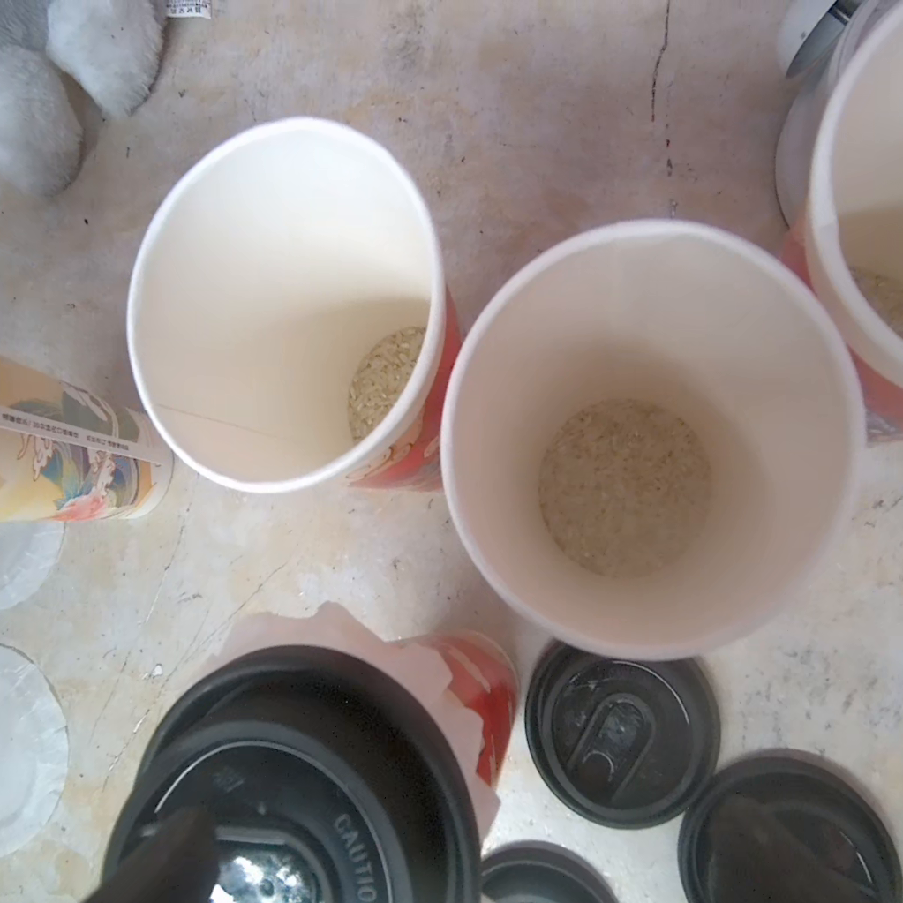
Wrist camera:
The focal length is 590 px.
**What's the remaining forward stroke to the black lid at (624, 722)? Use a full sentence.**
For the fingertips to be even with the black lid at (624, 722), the arm must advance 14.2 cm.

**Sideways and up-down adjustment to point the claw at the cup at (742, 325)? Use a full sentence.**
You point straight at the cup at (742, 325) after moving 6.4 cm right and 6.5 cm up.

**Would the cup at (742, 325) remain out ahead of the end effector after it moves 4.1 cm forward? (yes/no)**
Yes

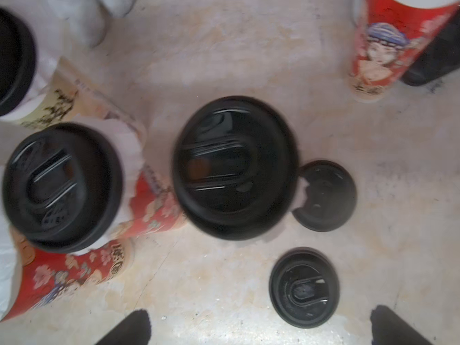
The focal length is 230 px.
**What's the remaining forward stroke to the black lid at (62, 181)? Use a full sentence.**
For the fingertips to be even with the black lid at (62, 181), the arm must advance 8.5 cm.

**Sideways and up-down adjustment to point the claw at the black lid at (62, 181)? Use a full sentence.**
You point straight at the black lid at (62, 181) after moving 13.9 cm left and 2.5 cm up.

